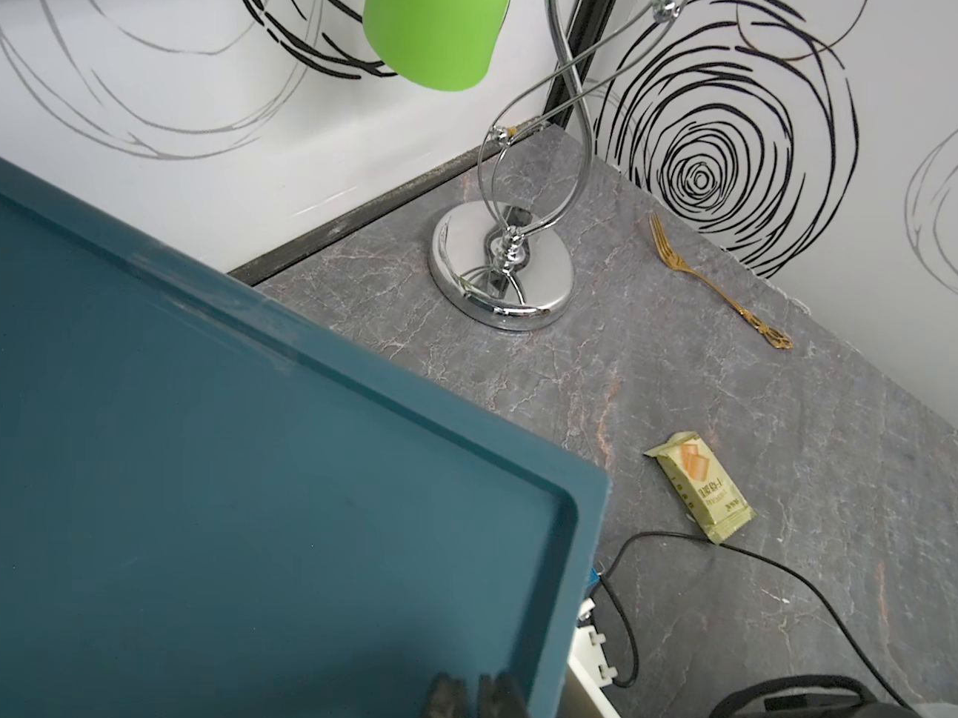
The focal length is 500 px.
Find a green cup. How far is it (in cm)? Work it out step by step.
Pixel: (434, 24)
Opposite edges: (363, 27), (501, 27)
Apparent span = 501 - 363 = 138 px
Actual span ≈ 8.2 cm
Distance = focal length × actual span / apparent span = 500 × 8.2 / 138 = 29.7 cm
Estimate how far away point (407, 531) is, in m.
0.115
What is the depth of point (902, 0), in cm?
45.3
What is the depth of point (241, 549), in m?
0.107
